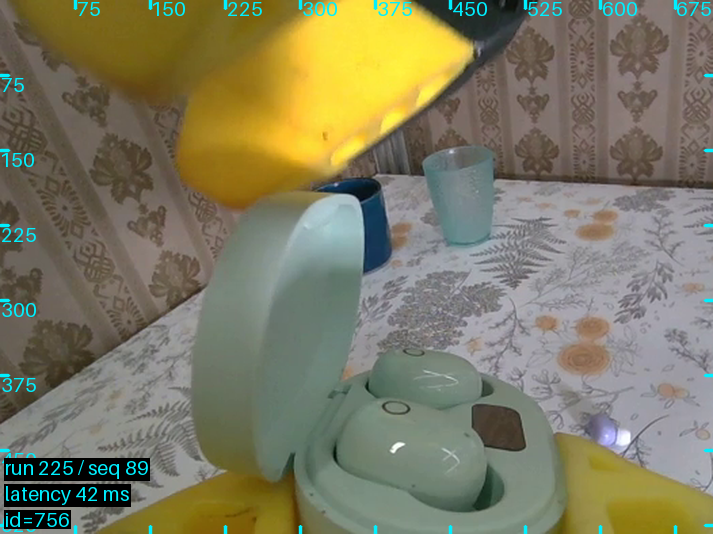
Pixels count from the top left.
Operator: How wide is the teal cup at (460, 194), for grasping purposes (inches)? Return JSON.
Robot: {"result_in": 2.8}
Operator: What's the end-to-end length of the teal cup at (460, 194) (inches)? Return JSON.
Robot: {"result_in": 4.4}
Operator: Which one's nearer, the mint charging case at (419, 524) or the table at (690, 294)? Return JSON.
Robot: {"result": "mint charging case"}
